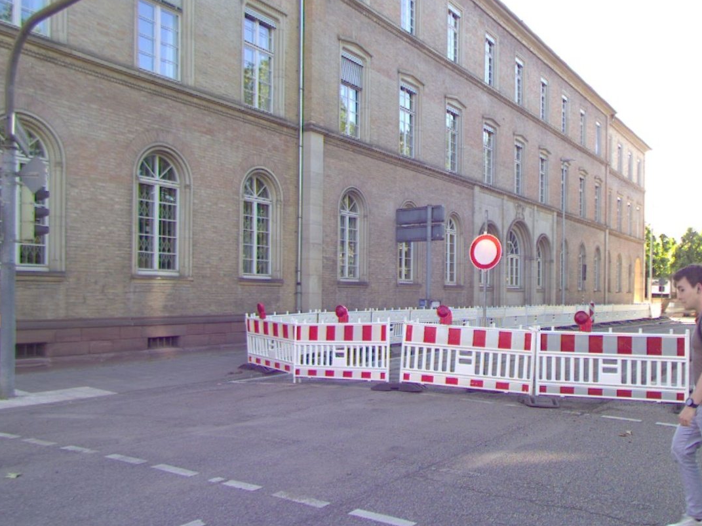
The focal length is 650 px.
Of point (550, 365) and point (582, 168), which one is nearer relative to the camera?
point (550, 365)

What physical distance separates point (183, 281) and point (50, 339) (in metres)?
3.29

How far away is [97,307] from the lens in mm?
13736

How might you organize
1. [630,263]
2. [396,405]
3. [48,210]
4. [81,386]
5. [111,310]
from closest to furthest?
1. [396,405]
2. [81,386]
3. [48,210]
4. [111,310]
5. [630,263]

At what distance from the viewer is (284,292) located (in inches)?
711

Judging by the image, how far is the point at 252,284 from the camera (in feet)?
56.3

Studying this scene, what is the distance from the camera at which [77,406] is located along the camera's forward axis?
9080 mm

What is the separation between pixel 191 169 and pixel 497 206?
16504 millimetres

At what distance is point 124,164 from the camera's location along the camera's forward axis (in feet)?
46.9

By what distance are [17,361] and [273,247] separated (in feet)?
23.3

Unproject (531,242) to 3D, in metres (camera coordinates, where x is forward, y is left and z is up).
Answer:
(31.73, -9.12, 1.00)

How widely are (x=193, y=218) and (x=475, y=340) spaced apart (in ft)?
27.5

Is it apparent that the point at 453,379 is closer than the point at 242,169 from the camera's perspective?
Yes

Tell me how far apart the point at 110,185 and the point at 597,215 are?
113 ft

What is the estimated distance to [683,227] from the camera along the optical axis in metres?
72.0

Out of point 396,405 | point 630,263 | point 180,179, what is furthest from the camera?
point 630,263

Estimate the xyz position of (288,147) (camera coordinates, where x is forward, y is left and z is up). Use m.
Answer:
(18.30, 1.67, 3.06)

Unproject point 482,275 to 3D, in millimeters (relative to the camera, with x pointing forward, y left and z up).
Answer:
(28847, -6007, -550)

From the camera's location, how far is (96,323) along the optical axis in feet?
44.6

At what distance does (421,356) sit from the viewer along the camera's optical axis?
16892 mm

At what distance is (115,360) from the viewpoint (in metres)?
13.8

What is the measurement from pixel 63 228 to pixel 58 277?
0.93 m

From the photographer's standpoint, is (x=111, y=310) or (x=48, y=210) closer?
(x=48, y=210)
